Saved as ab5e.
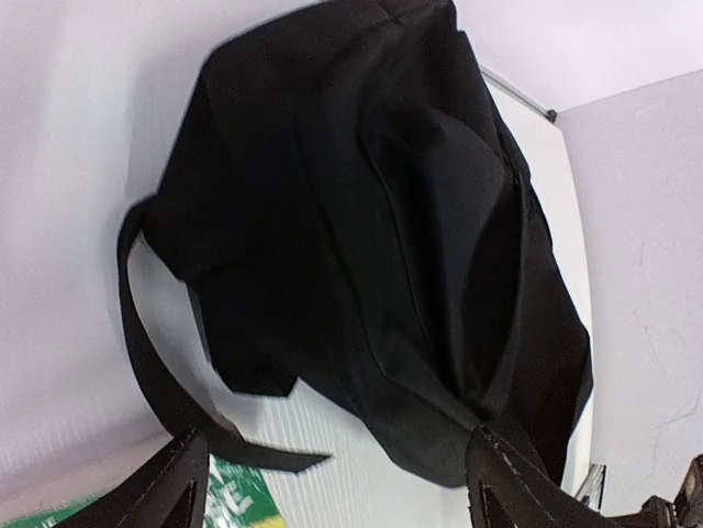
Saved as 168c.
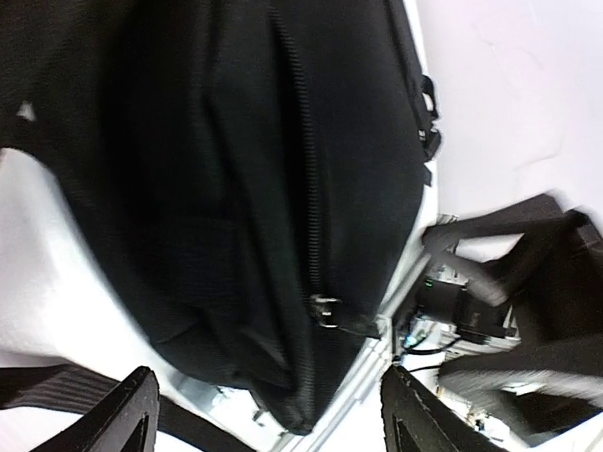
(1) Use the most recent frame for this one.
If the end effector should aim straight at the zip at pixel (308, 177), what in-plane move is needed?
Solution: Right: 0.5 inches, then up: 1.7 inches
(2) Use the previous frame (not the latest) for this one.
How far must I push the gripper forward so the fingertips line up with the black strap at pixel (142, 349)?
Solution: 2.0 inches
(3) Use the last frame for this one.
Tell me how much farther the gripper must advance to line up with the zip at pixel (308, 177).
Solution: 2.3 inches
